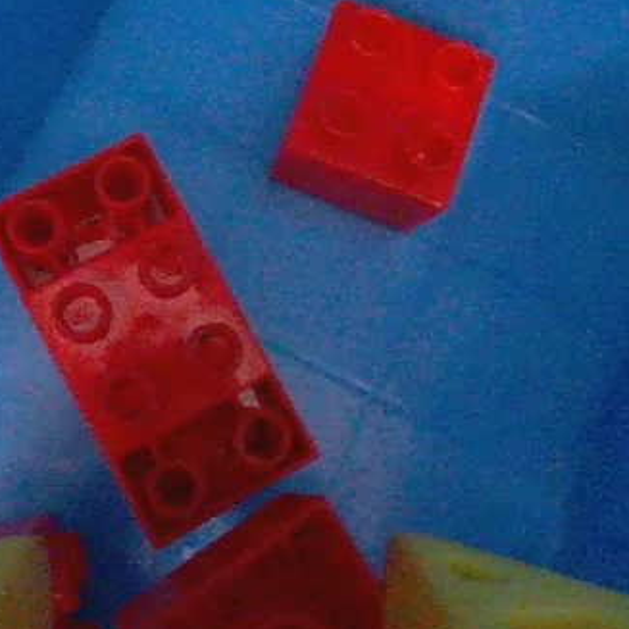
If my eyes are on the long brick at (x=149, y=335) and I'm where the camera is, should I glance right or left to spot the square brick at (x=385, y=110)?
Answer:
right
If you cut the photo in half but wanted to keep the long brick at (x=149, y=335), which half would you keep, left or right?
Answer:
left
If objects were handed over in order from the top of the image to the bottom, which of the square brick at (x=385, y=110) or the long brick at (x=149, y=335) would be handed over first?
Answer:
the square brick
